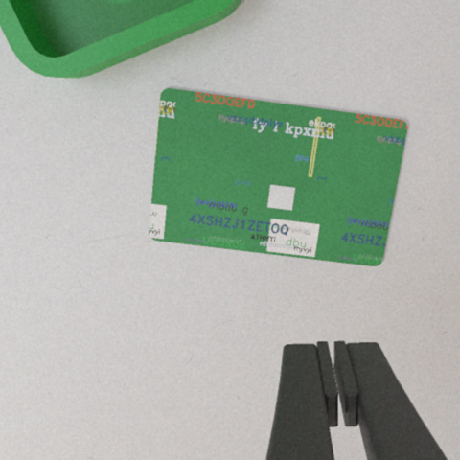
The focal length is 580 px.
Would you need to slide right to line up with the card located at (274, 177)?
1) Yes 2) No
2) No

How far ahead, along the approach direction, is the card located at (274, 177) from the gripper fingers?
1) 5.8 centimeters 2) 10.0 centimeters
2) 10.0 centimeters

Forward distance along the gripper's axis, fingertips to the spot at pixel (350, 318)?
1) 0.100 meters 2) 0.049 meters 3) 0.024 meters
1) 0.100 meters

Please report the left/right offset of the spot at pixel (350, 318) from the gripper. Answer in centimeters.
right by 1.8 centimeters

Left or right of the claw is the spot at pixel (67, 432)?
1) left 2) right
1) left

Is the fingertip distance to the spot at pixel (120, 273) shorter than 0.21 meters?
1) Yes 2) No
1) Yes

